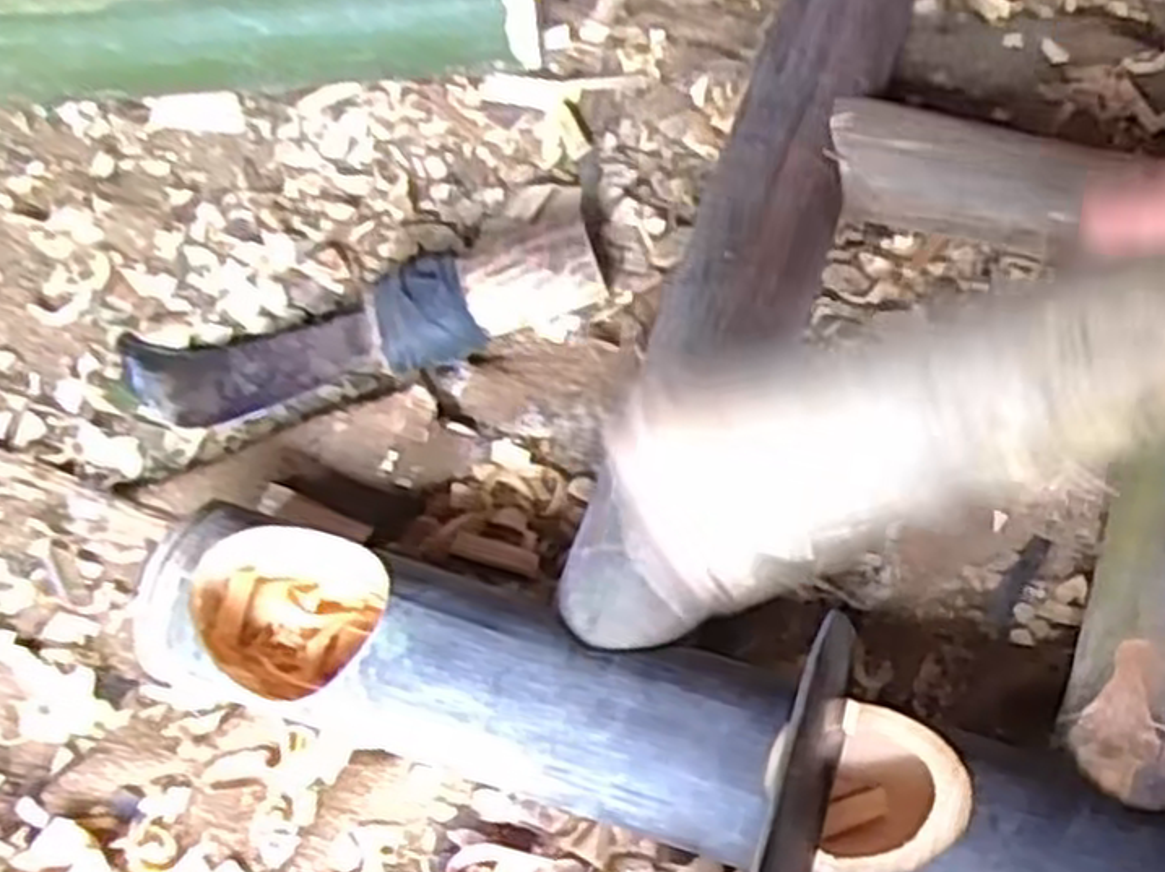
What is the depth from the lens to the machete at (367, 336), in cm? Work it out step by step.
Edges: (130, 392), (596, 259)
Physical size across the line of sight ≈ 23.0 cm
Apparent size = √((596 − 130)² + (392 − 259)²) = 485 px
Focal length ≈ 1180 px
Distance = focal length × physical size / apparent size = 1180 × 23.0 / 485 = 56.0 cm
